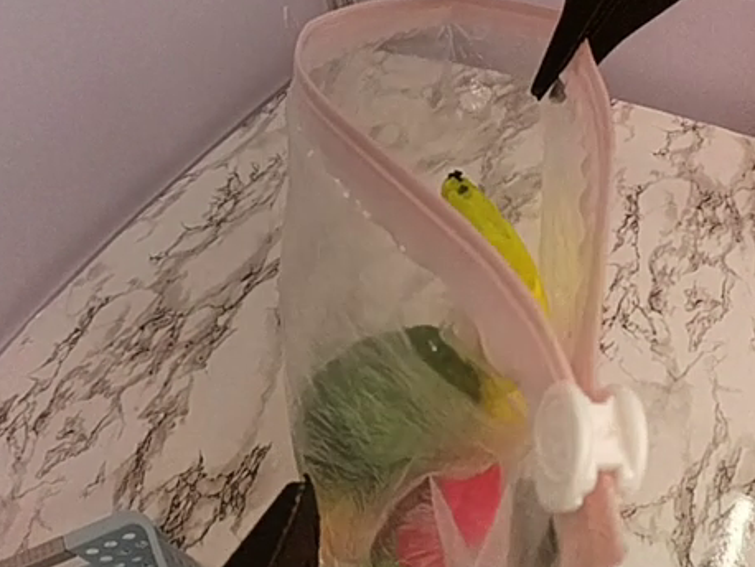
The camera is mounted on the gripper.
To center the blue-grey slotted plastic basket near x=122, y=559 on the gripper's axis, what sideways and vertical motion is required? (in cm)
left: 18.7 cm, then down: 23.3 cm
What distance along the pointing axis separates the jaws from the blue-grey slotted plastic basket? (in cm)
10.1 cm
